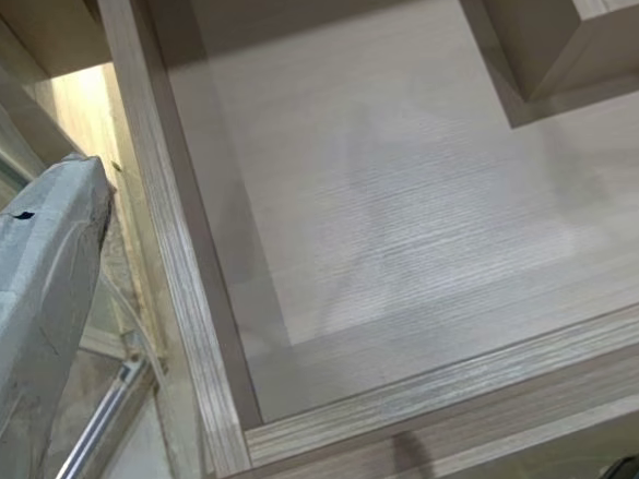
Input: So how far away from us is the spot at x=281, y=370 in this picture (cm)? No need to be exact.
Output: 48
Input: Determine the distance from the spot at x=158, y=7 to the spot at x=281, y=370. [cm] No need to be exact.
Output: 29
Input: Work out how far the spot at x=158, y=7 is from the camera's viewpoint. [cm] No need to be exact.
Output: 53
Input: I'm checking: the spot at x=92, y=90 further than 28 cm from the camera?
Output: Yep.
